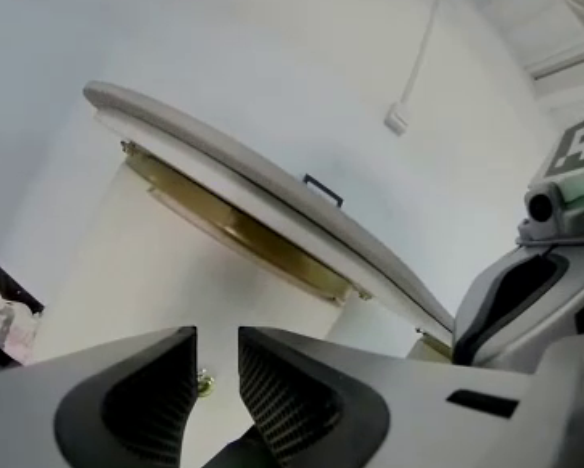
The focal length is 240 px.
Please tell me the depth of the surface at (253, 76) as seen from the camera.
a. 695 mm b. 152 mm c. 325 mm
a

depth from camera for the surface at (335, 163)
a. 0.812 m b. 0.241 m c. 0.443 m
a

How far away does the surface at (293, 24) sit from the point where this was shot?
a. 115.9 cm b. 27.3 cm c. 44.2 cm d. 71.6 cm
d

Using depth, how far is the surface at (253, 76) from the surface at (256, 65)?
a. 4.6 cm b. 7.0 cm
a

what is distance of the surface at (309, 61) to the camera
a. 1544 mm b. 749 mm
b

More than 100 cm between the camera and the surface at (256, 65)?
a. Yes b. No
b

